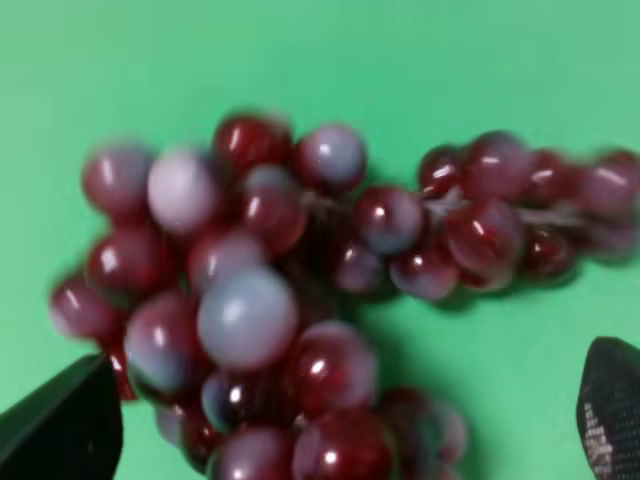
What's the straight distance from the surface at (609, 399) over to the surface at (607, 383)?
Roughly 0.3cm.
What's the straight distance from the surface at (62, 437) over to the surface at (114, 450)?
Roughly 0.8cm.
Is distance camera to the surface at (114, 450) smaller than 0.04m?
no
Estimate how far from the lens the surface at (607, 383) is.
10.1cm or so.
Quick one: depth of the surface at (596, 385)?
That's 10.3cm.
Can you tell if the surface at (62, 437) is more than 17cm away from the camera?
no
